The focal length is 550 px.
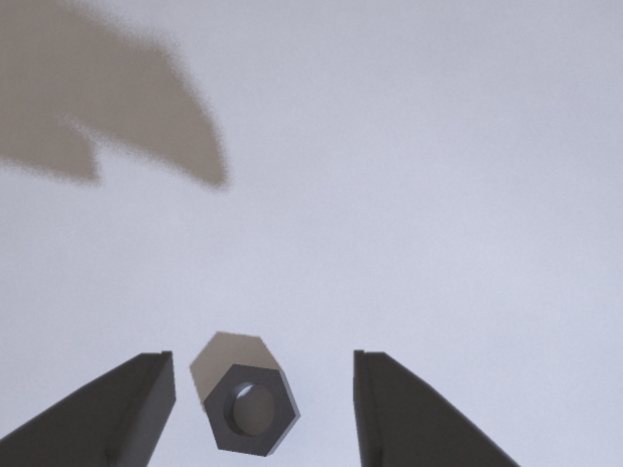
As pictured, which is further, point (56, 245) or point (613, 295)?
point (56, 245)

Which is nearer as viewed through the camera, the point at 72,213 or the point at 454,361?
the point at 454,361

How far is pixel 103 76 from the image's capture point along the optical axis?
0.756ft

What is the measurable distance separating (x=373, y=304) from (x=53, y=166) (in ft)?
0.452

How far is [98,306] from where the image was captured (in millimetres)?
199

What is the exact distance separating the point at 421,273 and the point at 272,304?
2.10 inches

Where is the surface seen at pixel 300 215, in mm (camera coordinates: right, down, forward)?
(-4, -6, 202)

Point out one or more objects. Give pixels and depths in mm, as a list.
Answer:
- nut (225, 412): 172 mm

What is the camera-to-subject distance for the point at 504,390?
6.95 inches

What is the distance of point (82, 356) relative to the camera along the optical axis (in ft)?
0.635

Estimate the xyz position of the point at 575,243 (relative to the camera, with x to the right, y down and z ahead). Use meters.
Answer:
(0.091, 0.003, 0.189)

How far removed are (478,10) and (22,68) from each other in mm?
193

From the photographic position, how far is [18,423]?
188 millimetres

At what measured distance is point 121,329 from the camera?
0.641 ft

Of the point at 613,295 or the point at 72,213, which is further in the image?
the point at 72,213

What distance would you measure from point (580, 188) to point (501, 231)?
0.107 ft

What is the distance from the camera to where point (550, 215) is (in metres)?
0.193

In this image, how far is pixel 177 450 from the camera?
0.592 ft
